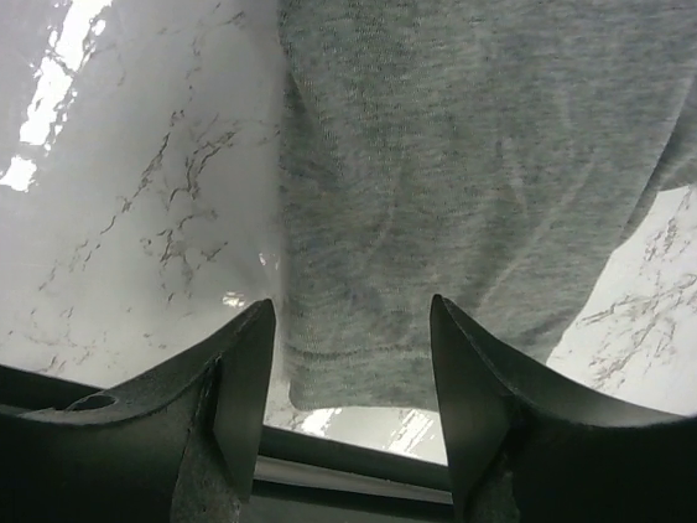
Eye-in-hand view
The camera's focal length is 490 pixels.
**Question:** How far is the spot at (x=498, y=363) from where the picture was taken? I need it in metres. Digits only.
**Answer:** 0.09

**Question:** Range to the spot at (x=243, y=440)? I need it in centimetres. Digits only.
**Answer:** 11

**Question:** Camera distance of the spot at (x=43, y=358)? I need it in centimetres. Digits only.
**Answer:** 15

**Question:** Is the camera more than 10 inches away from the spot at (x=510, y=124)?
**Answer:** nope

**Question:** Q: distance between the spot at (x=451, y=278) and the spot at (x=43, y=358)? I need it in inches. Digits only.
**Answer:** 5

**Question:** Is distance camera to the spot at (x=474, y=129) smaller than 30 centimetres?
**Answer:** yep

